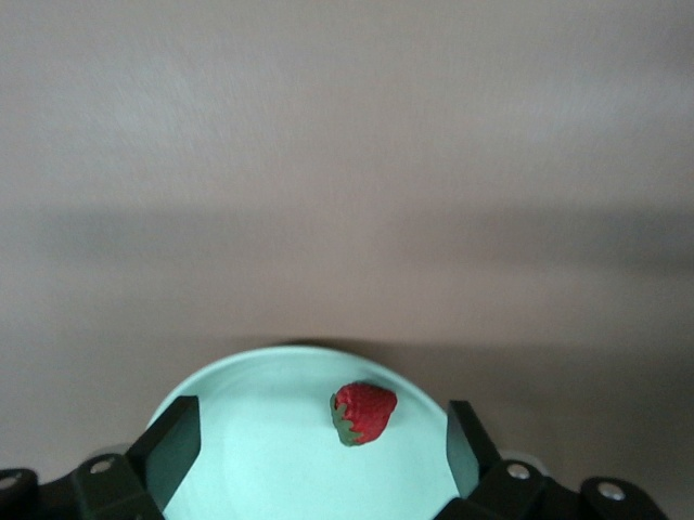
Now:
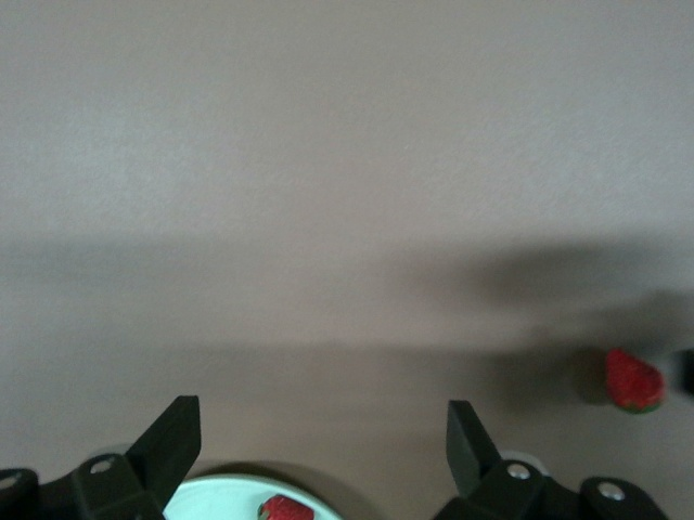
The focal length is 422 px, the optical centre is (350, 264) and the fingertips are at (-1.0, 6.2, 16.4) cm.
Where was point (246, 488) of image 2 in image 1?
[316, 359]
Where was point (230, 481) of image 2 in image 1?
[299, 350]
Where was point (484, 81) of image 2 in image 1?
out of view
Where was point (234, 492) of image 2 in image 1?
[304, 365]
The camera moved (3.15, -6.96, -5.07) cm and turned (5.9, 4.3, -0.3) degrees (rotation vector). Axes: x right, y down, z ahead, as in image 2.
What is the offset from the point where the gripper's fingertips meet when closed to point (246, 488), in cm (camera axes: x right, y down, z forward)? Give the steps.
In image 1: (316, 359)
Lens distortion: small
With the camera's turn undone = (316, 359) rotated by (-5.9, -4.3, 0.3) degrees = (282, 407)
Shift in y = 407 - 488 = -81 px
Pixels from centre = 407 - 264 = 143 px
Depth = (focal length × move down - pixels from centre × move ahead) / shift = (422 × (-6.96) - 143 × (-5.07)) / (-81) = (-2937.12 - (-725.01)) / (-81) = -2212.11 / (-81) = 27.3 cm
Right of the camera ≈ -6.8 cm
Down from the camera ≈ 14.6 cm
Offset = (right, down, depth) - fingertips = (-6.8, 14.6, 27.3) - (-1.0, 6.2, 16.4) = (-5.8, 8.4, 10.9) cm
Between the fingers? no
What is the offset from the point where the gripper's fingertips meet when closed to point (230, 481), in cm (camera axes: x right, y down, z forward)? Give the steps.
In image 1: (299, 350)
Lens distortion: small
With the camera's turn undone = (299, 350) rotated by (-5.9, -4.3, 0.3) degrees = (264, 397)
Shift in y = 397 - 481 = -84 px
Pixels from centre = 397 - 264 = 133 px
Depth = (focal length × move down - pixels from centre × move ahead) / shift = (422 × (-6.96) - 133 × (-5.07)) / (-84) = (-2937.12 - (-674.31)) / (-84) = -2262.81 / (-84) = 26.9 cm
Right of the camera ≈ -7.8 cm
Down from the camera ≈ 13.9 cm
Offset = (right, down, depth) - fingertips = (-7.8, 13.9, 26.9) - (-1.0, 6.2, 16.4) = (-6.8, 7.7, 10.5) cm
Between the fingers? no
